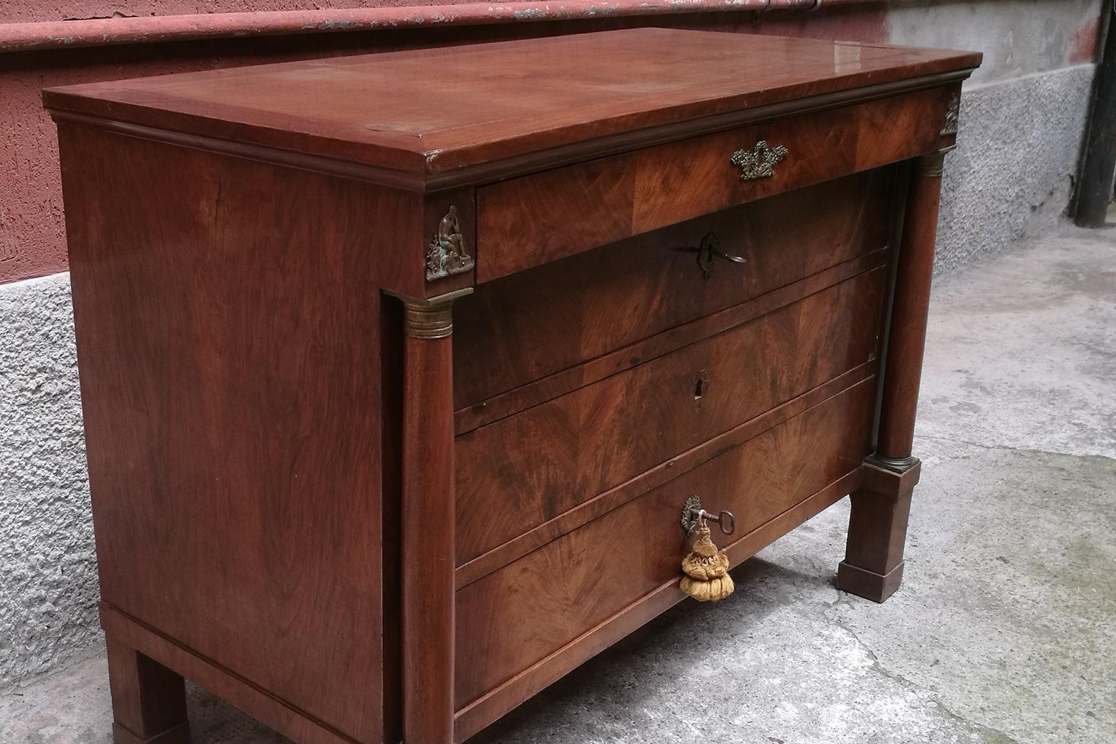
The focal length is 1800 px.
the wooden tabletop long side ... 1.17 meters
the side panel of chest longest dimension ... 0.73 meters
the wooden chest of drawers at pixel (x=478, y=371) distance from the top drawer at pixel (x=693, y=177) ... 0.39 meters
